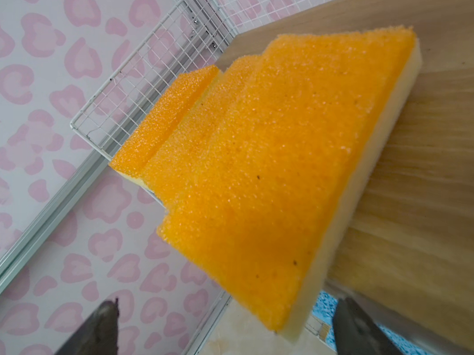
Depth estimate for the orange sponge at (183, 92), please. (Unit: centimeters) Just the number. 26.7
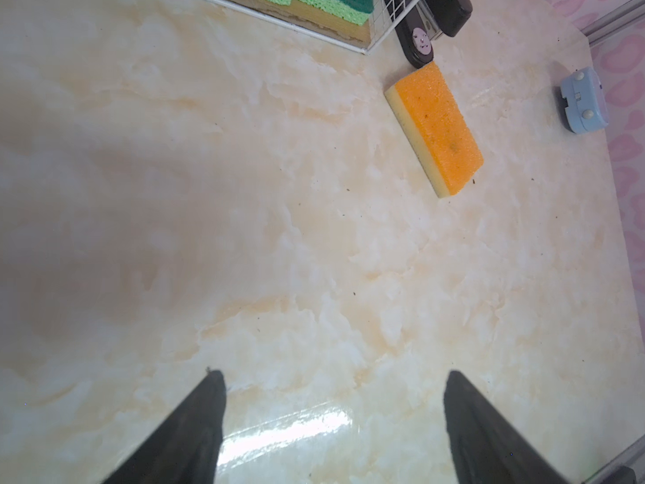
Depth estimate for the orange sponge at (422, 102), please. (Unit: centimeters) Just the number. 28.9
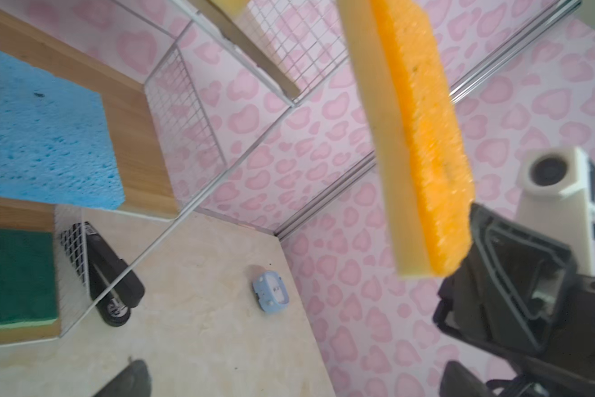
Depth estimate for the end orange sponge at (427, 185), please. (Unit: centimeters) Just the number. 11.7
